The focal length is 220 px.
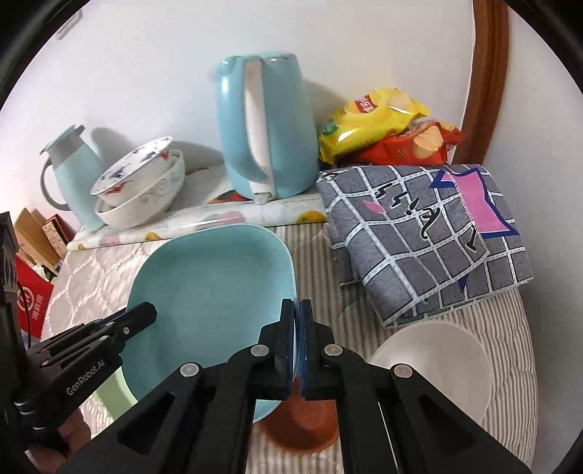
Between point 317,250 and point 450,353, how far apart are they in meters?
0.189

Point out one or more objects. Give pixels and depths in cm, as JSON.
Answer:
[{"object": "blue kettle", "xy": [265, 123], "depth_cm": 23.1}, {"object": "brown dish", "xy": [302, 427], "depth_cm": 15.3}, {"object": "red snack bag", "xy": [411, 142], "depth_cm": 24.2}, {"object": "folded grey checked cloth", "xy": [426, 233], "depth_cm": 22.0}, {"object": "yellow snack bag", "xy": [372, 117], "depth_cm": 27.4}, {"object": "white bowl", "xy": [433, 368], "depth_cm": 15.5}]

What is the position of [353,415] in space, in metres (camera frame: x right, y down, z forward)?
(0.016, 0.046, 0.047)

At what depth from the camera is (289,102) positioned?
0.753ft

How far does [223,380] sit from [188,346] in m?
0.115

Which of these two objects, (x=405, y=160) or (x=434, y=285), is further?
(x=405, y=160)

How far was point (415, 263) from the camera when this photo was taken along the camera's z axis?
0.186 meters

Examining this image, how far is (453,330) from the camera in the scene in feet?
0.466

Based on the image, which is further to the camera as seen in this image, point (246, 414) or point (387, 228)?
point (387, 228)

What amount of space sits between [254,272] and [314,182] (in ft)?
0.685

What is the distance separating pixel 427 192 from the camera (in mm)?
225

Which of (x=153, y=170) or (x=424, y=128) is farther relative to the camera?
(x=153, y=170)

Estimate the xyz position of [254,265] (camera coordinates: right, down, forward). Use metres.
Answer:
(-0.031, 0.013, 0.169)

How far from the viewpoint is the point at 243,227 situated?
171 mm

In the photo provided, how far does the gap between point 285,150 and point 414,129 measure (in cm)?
18.5

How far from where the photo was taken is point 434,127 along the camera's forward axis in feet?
0.730

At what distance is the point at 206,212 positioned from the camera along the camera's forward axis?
299 millimetres

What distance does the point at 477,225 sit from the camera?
8.14 inches
